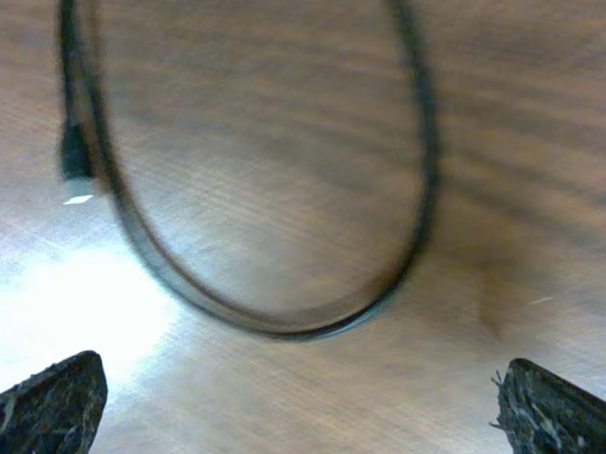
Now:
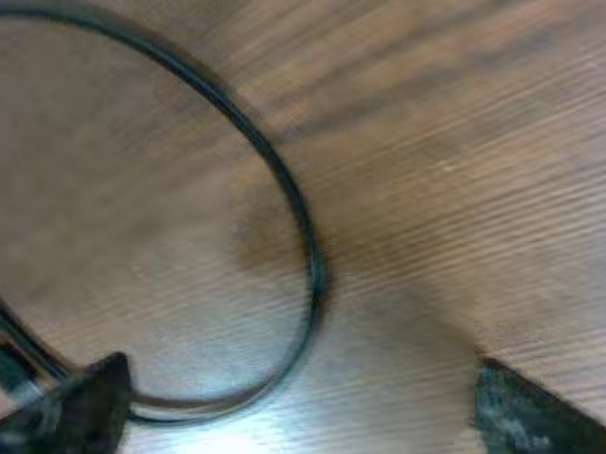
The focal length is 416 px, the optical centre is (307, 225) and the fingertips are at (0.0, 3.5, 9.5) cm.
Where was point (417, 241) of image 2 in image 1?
[480, 332]
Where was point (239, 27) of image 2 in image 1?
[503, 74]
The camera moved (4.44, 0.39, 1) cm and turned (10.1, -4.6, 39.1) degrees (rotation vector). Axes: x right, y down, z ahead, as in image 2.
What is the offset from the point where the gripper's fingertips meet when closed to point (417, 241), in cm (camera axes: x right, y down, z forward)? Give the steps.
Match in image 1: (480, 332)
Lens distortion: small
With the camera's turn undone = (480, 332) rotated by (-10.1, 4.6, -39.1) degrees = (582, 256)
Shift in x = 582 - 417 = 165 px
Pixels from centre = 582 - 307 = 275 px
Depth = (focal length × move right - pixels from centre × move ahead) / shift = (416 × 4.44 - 275 × 1) / 165 = (1847.04 - 275) / 165 = 1572.04 / 165 = 9.5 cm
Right of the camera = (x - centre x) × depth / focal length = (417 - 307) × 9.5 / 416 = 2.5 cm
Down from the camera = (y - centre y) × depth / focal length = (241 - 225) × 9.5 / 416 = 0.4 cm
From the fingertips = (right, down, depth) - fingertips = (2.5, 0.4, 9.5) - (0.0, 3.5, 9.5) = (2.5, -3.1, 0.0) cm
Between the fingers? no
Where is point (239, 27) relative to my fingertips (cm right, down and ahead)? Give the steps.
Match in image 1: (503, 74)
Lens distortion: small
With the camera's turn undone = (503, 74) rotated by (-10.1, 4.6, -39.1) degrees = (415, 50)
Shift in x = 415 - 239 = 176 px
Pixels from centre = 415 - 307 = 108 px
Depth = (focal length × move right - pixels from centre × move ahead) / shift = (416 × 4.44 - 108 × 1) / 176 = (1847.04 - 108) / 176 = 1739.04 / 176 = 9.9 cm
Right of the camera = (x - centre x) × depth / focal length = (239 - 307) × 9.9 / 416 = -1.6 cm
Down from the camera = (y - centre y) × depth / focal length = (27 - 225) × 9.9 / 416 = -4.7 cm
From the fingertips = (right, down, depth) - fingertips = (-1.6, -4.7, 9.9) - (0.0, 3.5, 9.5) = (-1.6, -8.2, 0.4) cm
Between the fingers? no
